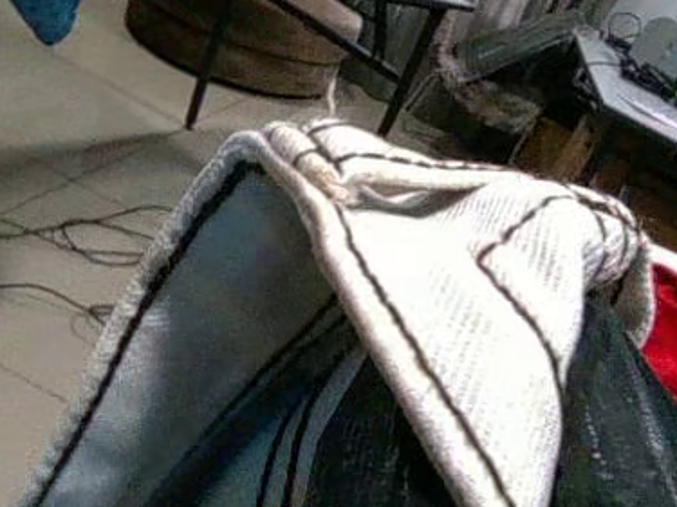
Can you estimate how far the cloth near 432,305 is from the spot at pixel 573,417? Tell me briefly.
Looks like 1.6cm.
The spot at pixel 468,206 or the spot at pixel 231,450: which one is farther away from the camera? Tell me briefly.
It would be the spot at pixel 231,450.
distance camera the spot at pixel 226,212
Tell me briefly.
Looks like 9.9cm.
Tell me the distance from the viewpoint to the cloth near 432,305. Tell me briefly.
It's about 6.7cm away.
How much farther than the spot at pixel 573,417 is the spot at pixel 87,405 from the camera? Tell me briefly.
That's about 5.2cm.
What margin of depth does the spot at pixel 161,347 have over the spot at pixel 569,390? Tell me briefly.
The spot at pixel 161,347 is farther by 4.4cm.
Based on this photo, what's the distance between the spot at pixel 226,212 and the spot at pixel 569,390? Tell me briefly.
Around 5.3cm.
